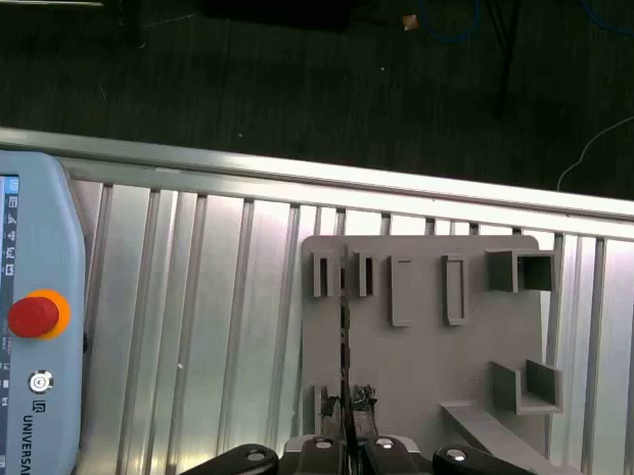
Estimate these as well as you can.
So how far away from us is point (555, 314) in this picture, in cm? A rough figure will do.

19 cm.

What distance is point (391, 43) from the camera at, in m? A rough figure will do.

1.01 m.

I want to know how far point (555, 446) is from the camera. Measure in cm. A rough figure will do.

19 cm.

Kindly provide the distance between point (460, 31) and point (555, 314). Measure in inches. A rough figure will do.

41 in.

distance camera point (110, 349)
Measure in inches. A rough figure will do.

7 in.

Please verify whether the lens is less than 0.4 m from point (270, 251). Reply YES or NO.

YES.

